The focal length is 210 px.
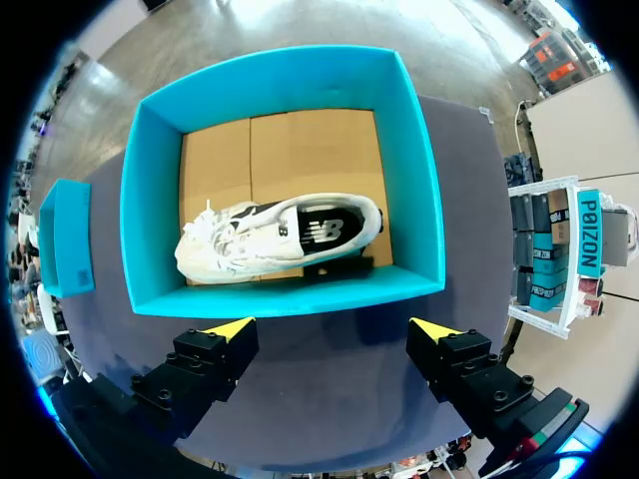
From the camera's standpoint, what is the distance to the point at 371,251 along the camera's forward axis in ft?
1.06

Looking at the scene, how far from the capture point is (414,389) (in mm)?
348

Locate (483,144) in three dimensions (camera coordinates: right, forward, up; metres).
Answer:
(0.332, 0.337, 0.224)

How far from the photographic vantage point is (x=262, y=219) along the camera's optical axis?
216 mm

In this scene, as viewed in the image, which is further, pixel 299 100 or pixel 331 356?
pixel 331 356

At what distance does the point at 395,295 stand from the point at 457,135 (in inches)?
14.32

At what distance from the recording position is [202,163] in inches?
11.45

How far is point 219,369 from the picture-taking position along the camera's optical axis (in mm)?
64

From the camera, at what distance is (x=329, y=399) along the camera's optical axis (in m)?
0.33

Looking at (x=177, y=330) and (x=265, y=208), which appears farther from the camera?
(x=177, y=330)

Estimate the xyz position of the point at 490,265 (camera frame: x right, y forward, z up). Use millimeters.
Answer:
(328, 349, -43)

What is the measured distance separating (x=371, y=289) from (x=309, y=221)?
0.12 meters

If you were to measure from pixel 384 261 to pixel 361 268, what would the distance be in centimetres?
3.9

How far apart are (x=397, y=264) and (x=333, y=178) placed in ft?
0.54

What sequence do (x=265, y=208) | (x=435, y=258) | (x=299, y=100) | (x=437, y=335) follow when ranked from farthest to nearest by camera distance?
(x=299, y=100) > (x=265, y=208) > (x=435, y=258) > (x=437, y=335)

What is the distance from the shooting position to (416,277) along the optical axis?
8.91 inches

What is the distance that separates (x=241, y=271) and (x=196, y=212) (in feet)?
0.57

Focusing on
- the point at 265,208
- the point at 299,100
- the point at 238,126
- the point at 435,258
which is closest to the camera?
the point at 435,258

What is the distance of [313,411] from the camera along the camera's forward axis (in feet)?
1.09

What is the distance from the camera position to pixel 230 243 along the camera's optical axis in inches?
8.72

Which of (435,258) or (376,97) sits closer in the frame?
(435,258)

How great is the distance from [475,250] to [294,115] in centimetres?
41.5

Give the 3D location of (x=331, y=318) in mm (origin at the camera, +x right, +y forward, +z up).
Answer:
(-3, 325, -119)
